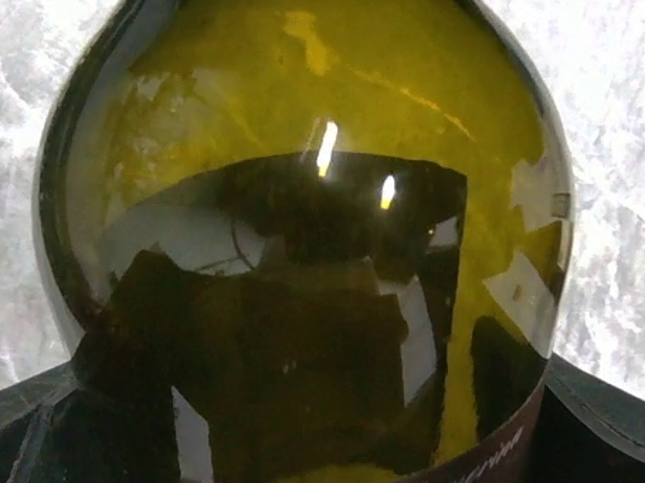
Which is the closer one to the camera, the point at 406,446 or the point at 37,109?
the point at 406,446

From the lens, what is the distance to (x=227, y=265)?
0.07 metres

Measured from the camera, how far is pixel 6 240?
200 millimetres

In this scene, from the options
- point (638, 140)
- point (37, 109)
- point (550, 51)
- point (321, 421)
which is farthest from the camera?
point (638, 140)

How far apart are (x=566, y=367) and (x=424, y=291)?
0.05 metres

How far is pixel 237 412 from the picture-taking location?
0.223 feet

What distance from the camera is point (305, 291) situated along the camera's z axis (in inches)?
2.56

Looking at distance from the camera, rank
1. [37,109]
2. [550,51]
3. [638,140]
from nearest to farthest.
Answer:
[37,109], [550,51], [638,140]

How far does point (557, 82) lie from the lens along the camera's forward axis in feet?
0.90

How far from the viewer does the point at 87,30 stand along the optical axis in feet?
0.68

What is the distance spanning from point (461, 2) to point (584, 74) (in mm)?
235

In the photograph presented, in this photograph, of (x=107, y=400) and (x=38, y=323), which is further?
(x=38, y=323)

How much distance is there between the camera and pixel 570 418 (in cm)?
8.6

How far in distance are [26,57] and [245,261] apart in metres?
0.17

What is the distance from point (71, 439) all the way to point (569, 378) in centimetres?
8.0

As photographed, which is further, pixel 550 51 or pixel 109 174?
pixel 550 51

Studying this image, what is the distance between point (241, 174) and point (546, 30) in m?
0.25

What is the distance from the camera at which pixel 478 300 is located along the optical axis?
0.07 m

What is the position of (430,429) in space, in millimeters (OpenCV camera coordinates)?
(13, 22, 71)

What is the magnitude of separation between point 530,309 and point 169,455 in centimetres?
4.9

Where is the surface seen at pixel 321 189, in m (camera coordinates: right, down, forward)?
(0.000, -0.005, 0.064)

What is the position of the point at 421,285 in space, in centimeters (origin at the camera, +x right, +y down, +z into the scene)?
(1.1, 0.5, 6.8)

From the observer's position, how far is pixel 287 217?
0.211 feet
